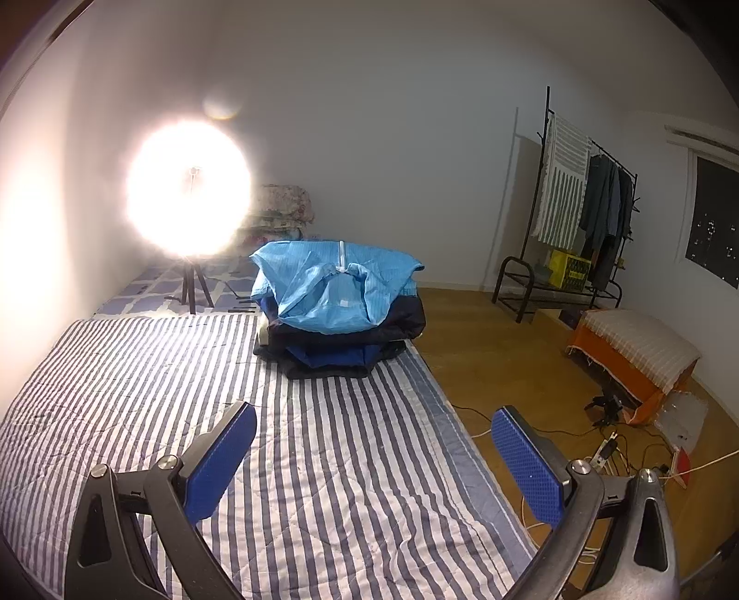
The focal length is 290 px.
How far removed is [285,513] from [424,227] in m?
2.04

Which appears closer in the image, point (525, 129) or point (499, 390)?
point (499, 390)

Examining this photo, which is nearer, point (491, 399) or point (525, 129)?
point (491, 399)

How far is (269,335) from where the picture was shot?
0.48 meters

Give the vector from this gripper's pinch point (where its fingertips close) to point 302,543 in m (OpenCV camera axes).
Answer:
(-0.078, 0.232, 0.114)

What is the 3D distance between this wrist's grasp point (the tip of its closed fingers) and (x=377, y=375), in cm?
44.6

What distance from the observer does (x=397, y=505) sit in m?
0.31

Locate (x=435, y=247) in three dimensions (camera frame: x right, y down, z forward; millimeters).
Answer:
(525, -539, 2129)

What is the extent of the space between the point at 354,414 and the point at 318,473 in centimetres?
13.8

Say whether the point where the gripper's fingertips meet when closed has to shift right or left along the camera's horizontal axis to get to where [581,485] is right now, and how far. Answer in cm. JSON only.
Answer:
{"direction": "right", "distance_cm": 6.1}

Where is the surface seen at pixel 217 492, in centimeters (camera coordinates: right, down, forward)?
(-5.1, 6.0, 7.1)

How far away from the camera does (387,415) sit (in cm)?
46.9

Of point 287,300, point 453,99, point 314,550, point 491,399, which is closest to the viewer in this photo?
point 314,550

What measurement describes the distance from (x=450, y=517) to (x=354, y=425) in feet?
0.71

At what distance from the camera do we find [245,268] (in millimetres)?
942

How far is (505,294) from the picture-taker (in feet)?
7.68

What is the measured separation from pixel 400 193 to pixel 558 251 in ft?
4.69

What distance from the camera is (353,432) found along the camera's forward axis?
16.80 inches

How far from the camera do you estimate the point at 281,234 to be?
126.5 cm

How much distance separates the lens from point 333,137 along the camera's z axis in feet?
5.03

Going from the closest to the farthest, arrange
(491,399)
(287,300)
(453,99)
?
(287,300)
(491,399)
(453,99)

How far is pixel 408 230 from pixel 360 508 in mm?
1948

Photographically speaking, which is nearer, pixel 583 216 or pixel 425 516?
pixel 425 516

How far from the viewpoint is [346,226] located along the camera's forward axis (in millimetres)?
1883

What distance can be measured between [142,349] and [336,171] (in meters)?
1.58

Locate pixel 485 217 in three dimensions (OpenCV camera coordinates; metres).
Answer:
(0.959, -0.806, 2.076)

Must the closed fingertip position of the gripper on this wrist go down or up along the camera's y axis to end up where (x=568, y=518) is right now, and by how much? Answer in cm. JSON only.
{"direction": "down", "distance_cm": 1.9}
